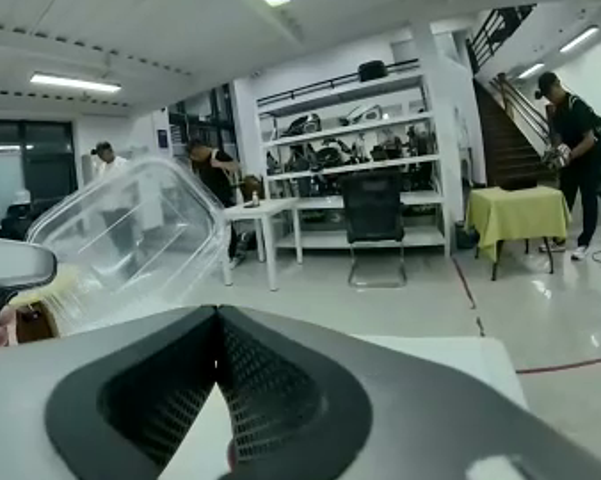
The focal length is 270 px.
**Question:** Depth of pixel (454,178) from the viewer?
A) 607 cm
B) 291 cm
C) 67 cm
D) 139 cm
**Answer:** B

**Question:** For pixel (258,86) and pixel (16,128), how much farther from the camera is the first?
A) 379 cm
B) 775 cm
**Answer:** A

**Question:** How far back from the lens is pixel (102,45)?
A) 206 cm
B) 397 cm
**Answer:** A

**Question:** farther from camera: pixel (13,136) than pixel (408,331)?
A) Yes
B) No
**Answer:** A

**Question:** How far off is pixel (102,45) from pixel (454,178)?
A) 85 cm
B) 443 cm
C) 256 cm
D) 148 cm
**Answer:** B

**Question:** Pixel (354,196) is how far from the camera?
A) 468 cm
B) 235 cm
**Answer:** B

**Question:** Say how far pixel (16,128) is from pixel (408,331).
A) 232 cm
B) 376 cm
C) 989 cm
D) 610 cm
**Answer:** D

